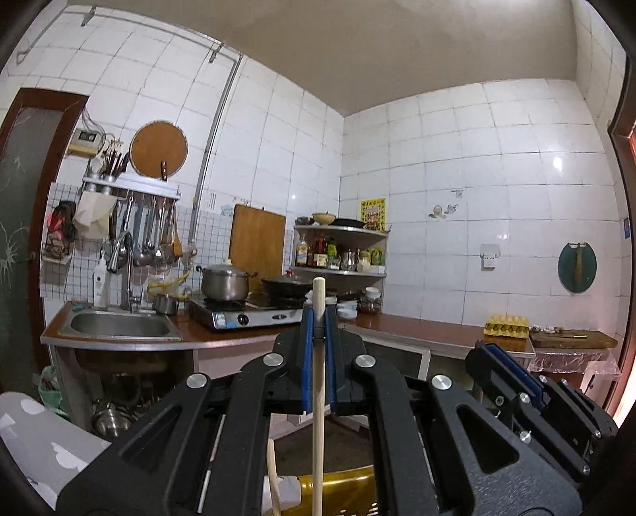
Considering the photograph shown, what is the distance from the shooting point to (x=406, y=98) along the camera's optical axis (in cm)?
188.7

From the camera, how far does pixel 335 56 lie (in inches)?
58.15

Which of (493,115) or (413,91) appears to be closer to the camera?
(493,115)

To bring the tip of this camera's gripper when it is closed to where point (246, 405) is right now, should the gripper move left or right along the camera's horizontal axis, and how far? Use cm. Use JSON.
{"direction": "left", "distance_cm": 1.9}

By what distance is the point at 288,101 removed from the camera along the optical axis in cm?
181.9

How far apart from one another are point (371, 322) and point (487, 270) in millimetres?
871

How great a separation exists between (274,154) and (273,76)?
2.501 feet

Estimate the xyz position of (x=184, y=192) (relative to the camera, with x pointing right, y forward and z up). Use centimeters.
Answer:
(-78.4, 126.4, 35.9)

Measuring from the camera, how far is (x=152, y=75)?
3.183 ft

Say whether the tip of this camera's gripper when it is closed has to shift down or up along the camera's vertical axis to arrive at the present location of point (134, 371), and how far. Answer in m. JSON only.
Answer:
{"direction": "down", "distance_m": 0.411}

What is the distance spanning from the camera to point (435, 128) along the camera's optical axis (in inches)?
66.77

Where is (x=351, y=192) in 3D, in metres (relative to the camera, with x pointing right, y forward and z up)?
(0.316, 2.235, 0.565)

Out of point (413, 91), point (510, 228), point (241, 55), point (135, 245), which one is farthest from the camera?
point (413, 91)

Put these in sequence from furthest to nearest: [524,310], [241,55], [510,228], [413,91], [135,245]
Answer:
[413,91] → [241,55] → [510,228] → [524,310] → [135,245]

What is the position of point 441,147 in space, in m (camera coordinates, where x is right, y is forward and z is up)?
(0.982, 1.660, 0.843)

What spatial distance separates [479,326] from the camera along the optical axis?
1.342 metres

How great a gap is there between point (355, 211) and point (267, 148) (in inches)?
37.78

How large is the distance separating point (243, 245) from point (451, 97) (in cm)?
209.1

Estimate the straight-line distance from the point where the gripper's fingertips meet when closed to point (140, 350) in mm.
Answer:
826

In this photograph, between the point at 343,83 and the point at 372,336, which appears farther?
the point at 343,83

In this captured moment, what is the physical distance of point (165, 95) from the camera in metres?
1.076

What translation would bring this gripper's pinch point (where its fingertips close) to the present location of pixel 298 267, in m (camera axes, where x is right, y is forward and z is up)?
(-0.146, 1.729, -0.072)

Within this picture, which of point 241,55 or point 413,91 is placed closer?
point 241,55

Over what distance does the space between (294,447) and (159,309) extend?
3.444ft

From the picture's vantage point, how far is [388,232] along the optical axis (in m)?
1.939

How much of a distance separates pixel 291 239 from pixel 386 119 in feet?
4.805

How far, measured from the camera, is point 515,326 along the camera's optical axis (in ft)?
3.213
